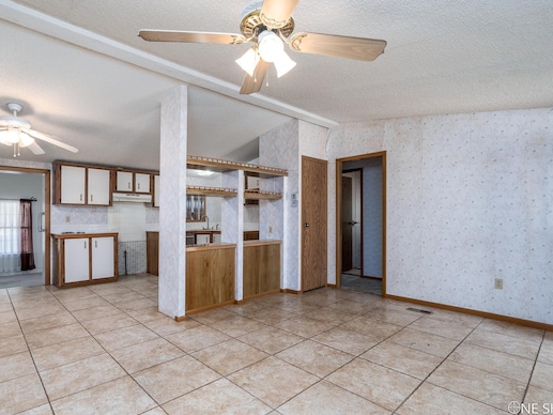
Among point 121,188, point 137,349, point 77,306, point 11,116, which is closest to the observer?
point 137,349

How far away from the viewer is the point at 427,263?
4.27m

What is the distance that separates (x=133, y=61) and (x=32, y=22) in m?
0.81

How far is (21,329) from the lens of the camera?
2.95 metres

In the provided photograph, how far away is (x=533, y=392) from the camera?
2.22m

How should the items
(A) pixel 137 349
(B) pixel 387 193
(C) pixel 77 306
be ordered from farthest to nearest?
(B) pixel 387 193, (C) pixel 77 306, (A) pixel 137 349

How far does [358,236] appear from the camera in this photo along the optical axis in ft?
22.8

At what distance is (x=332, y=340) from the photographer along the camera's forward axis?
294 centimetres

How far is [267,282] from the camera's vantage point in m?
4.59

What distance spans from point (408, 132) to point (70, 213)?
5.90 meters

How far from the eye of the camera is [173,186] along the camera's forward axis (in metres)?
3.36

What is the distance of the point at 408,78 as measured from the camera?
3.19 m

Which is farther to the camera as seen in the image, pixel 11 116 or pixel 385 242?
pixel 385 242

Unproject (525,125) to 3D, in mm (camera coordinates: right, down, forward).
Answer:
(2803, -925, 3685)

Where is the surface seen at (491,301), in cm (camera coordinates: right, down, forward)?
(256, 113, 382)

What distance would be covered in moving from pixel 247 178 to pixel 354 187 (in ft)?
8.78

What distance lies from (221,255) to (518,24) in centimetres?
348

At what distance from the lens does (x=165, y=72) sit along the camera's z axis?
3.05m

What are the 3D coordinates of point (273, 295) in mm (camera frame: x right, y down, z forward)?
(-68, 1346, 4556)

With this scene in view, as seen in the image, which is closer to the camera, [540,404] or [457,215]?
[540,404]

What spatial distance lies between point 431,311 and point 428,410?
7.46ft

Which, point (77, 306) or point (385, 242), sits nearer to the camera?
point (77, 306)

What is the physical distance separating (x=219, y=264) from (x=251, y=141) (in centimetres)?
249
